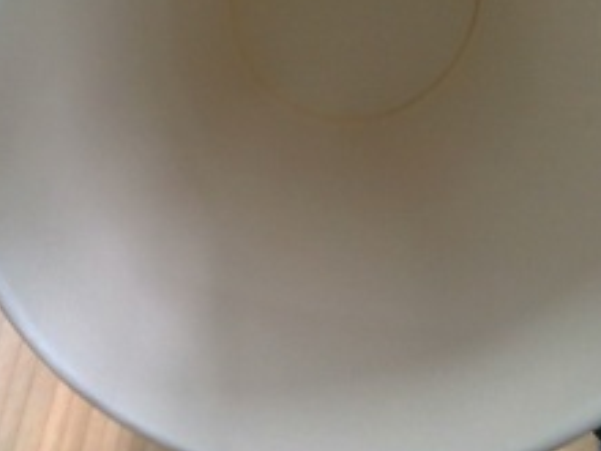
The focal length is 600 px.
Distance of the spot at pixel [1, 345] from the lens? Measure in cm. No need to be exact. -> From the viewpoint of this photo, the spot at pixel [1, 345] is 18 centimetres away.
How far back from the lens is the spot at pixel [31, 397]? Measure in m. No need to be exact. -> The distance from the camera to the spot at pixel [31, 397] is 0.18 metres.
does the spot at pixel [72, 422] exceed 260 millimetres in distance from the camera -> No
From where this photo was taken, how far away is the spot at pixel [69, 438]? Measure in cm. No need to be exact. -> The estimated depth of the spot at pixel [69, 438] from the camera is 18 centimetres.
